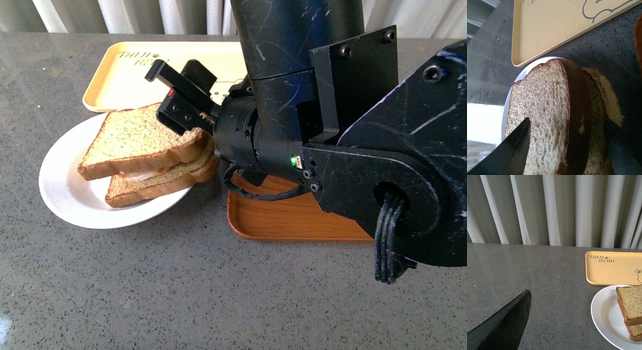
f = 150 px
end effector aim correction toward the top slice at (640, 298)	5.7 inches to the right, 6.8 inches down
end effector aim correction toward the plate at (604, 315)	2.6 inches to the right, 8.9 inches down
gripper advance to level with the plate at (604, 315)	7.0 inches
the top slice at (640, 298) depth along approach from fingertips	7.1 inches
